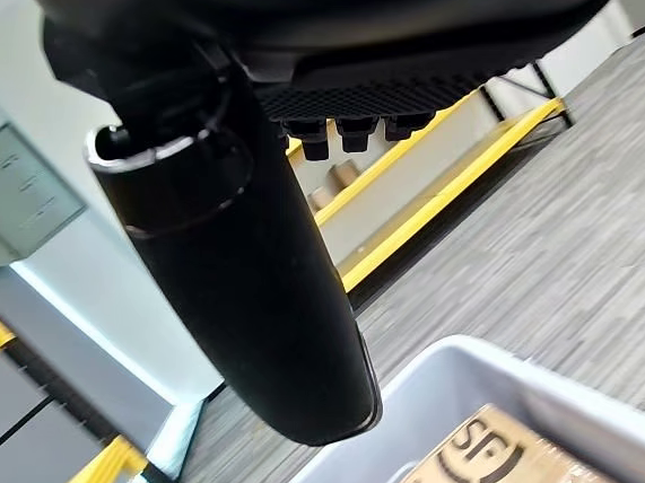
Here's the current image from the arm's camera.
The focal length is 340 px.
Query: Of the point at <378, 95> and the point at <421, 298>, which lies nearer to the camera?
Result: point at <378, 95>
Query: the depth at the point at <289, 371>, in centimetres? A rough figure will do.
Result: 7
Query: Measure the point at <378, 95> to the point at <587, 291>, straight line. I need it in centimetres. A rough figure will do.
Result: 121
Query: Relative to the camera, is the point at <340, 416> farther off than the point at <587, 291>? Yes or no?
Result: No
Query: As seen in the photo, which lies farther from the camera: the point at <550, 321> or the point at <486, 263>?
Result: point at <486, 263>
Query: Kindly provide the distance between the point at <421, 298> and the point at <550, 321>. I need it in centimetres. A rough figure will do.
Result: 55
